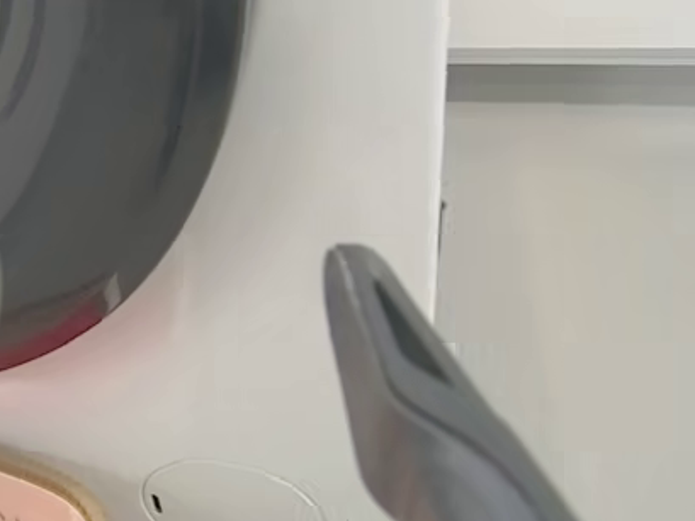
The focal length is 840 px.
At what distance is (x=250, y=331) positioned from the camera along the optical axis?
38.4 centimetres

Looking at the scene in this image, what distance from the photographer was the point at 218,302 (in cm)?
37.2

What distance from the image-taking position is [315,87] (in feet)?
0.984

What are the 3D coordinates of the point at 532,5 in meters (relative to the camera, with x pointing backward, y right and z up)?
(-0.910, 0.183, 0.260)

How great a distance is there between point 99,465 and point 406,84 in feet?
0.948

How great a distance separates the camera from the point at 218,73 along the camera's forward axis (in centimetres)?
25.4

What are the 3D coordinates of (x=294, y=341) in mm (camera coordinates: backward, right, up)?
(-384, -24, -37)

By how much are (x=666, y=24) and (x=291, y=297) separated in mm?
689

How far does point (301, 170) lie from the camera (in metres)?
0.323

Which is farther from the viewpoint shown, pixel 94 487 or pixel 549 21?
pixel 549 21

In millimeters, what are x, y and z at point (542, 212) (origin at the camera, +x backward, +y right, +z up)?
(-840, 172, 45)

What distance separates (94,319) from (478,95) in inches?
29.63

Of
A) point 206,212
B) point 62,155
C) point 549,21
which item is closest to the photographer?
point 62,155

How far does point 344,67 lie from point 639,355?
0.476 meters

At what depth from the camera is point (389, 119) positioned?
0.307 m

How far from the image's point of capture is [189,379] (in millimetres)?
408

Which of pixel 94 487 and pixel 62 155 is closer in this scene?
pixel 62 155

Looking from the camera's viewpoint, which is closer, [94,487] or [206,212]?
[206,212]

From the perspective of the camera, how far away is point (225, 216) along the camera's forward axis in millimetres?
340

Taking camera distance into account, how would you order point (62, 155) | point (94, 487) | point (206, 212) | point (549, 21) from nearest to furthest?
point (62, 155), point (206, 212), point (94, 487), point (549, 21)

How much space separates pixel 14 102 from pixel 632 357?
0.541 m

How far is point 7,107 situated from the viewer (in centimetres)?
28.5

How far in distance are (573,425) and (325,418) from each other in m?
0.283
